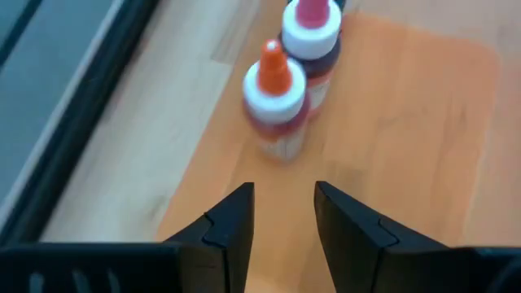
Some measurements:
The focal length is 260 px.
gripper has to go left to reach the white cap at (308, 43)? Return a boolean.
false

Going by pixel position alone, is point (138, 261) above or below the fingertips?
below

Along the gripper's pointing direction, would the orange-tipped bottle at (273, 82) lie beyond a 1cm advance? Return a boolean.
true

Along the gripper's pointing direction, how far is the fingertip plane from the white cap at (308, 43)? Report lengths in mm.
48mm

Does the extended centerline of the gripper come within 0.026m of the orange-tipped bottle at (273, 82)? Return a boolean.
false

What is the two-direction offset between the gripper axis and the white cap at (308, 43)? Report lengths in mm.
13mm right and 60mm up

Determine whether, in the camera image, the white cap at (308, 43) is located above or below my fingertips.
above

